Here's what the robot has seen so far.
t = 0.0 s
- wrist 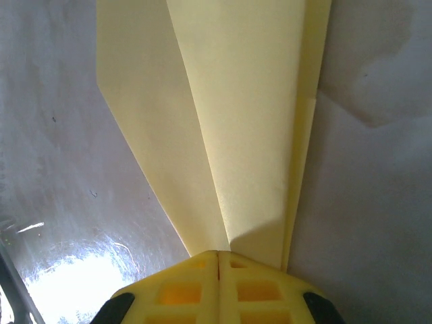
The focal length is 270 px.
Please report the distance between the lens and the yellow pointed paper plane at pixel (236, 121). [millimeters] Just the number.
80
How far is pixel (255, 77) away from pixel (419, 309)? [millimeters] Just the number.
68
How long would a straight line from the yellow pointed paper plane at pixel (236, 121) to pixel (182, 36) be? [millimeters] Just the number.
36
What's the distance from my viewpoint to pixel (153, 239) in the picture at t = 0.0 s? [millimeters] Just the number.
118
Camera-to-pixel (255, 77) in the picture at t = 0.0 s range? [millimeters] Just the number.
74
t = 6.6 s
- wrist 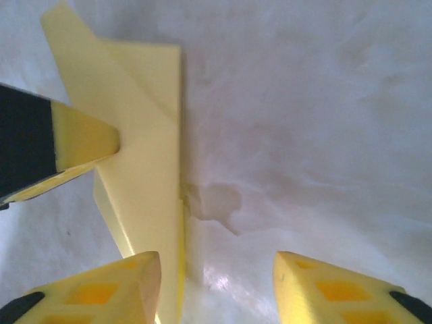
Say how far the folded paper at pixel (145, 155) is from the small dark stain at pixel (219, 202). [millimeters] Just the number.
54
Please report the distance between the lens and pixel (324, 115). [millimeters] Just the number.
135
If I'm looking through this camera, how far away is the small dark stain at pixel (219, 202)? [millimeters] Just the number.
163
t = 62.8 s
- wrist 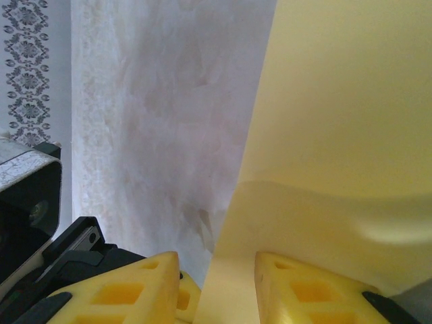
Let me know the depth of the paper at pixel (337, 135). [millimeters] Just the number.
75
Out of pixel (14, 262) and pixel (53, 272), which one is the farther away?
pixel (53, 272)
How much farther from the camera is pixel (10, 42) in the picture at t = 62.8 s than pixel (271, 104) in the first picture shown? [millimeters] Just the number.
423
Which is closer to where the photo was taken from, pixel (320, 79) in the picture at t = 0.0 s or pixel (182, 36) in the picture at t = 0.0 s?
pixel (320, 79) in the picture at t = 0.0 s
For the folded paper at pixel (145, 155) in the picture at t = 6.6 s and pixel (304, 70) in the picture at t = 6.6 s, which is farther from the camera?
folded paper at pixel (145, 155) in the picture at t = 6.6 s
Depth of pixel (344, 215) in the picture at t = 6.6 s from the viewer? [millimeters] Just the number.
128
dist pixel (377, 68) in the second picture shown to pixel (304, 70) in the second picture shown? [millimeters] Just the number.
34
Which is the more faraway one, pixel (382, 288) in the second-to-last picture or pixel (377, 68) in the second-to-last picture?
pixel (377, 68) in the second-to-last picture
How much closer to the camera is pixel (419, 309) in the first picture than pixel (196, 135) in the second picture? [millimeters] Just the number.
114
